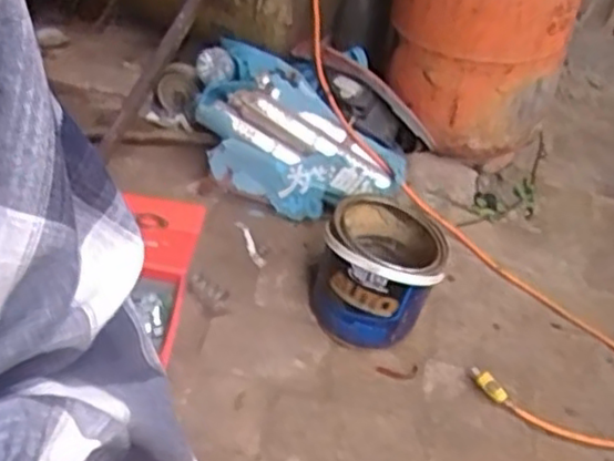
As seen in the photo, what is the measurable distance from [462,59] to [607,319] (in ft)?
1.579

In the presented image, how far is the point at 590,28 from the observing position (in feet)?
5.713

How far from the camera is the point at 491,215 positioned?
1362 millimetres

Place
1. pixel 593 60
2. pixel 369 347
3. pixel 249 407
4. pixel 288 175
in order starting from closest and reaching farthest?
pixel 249 407, pixel 369 347, pixel 288 175, pixel 593 60

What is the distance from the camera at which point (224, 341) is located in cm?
103.6

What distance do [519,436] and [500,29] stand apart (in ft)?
2.095

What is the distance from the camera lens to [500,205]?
4.558 feet

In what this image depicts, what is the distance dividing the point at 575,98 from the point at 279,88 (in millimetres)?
806

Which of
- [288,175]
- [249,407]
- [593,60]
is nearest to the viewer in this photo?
[249,407]

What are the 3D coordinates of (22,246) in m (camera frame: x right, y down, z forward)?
(-0.105, 0.006, 0.276)

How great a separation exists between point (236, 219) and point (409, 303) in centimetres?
35.8

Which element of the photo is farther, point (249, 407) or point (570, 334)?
point (570, 334)

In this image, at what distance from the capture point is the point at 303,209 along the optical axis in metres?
1.228

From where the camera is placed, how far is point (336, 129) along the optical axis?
126.9 centimetres

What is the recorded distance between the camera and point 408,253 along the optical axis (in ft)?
3.572

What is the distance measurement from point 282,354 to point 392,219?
254 mm

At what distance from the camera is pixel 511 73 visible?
1.266m

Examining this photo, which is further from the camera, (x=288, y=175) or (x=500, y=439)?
(x=288, y=175)

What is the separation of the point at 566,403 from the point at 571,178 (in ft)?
1.939

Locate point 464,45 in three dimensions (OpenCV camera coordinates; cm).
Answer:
(26.2, -30.7, 125.7)

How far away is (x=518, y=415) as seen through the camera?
101.4 centimetres

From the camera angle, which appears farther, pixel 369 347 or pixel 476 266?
pixel 476 266

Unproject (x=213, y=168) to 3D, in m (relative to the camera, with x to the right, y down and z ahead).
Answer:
(-0.154, -0.101, 1.230)
